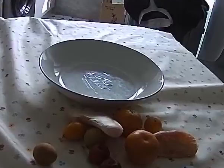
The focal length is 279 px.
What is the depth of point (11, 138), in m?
0.34
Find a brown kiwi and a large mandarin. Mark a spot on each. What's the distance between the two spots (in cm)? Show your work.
Brown kiwi: pixel (45, 154), depth ≈ 30.7 cm
Large mandarin: pixel (141, 146), depth ≈ 32.1 cm
Offset in the image plane ≈ 11.2 cm
Depth offset = 32.1 − 30.7 = 1.4 cm
Total distance = √(offset in the image plane² + depth offset²) = √(11.2² + 1.4²) = 11.3 cm
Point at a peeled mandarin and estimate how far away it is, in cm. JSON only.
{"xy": [176, 143], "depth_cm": 35.6}
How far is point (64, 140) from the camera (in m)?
0.35
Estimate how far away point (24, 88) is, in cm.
42.7
